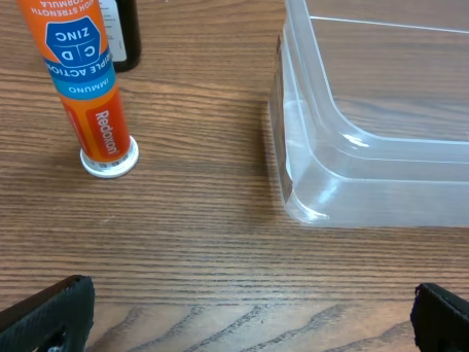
What direction, left or right, puts the gripper in line with the dark bottle? Left.
How much should the hand move in the plane normal to the approach direction to point right at the orange tube? Left: 2.6 in and up: 2.8 in.
How far does the TCP still need to travel forward to reach the level of the dark bottle? ~7.0 in.
The orange tube — depth? ~4.6 in.
Based on the wrist camera, what up or down move of the end effector aligns it with the dark bottle? Up: 2.0 in.
